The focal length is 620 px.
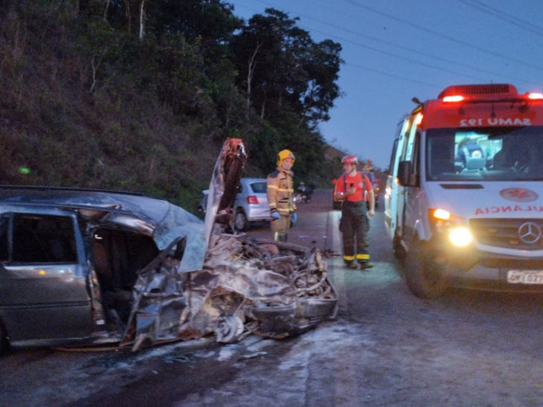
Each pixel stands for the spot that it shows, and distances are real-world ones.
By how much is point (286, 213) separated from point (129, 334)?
472cm

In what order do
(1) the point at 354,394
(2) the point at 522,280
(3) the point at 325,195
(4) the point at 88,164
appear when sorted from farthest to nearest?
(3) the point at 325,195
(4) the point at 88,164
(2) the point at 522,280
(1) the point at 354,394

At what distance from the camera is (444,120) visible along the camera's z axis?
8.31 metres

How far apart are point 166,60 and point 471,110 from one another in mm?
19997

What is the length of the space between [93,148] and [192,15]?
1669 centimetres

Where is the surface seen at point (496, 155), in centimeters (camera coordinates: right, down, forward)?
(290, -62, 813)

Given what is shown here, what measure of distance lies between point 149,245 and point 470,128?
4408 mm

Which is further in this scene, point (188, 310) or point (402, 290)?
point (402, 290)

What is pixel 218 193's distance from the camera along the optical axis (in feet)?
22.3

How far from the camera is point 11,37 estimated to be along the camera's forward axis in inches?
727

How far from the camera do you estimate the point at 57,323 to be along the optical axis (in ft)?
18.2

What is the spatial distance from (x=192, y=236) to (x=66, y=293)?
1355mm

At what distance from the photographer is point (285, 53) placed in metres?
37.9

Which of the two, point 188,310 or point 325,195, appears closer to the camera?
point 188,310

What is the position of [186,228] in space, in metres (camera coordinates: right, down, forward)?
(-0.91, 0.26, 6.51)

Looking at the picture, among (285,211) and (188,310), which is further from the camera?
(285,211)

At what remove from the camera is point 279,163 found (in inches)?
400

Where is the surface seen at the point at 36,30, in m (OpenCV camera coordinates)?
(-8.00, -5.90, 20.65)

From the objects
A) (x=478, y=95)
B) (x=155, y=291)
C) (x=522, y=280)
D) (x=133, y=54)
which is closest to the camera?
(x=155, y=291)

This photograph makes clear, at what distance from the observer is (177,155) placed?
2342 centimetres

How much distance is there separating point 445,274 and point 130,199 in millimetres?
3685

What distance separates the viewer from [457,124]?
823 cm

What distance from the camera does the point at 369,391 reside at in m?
4.90
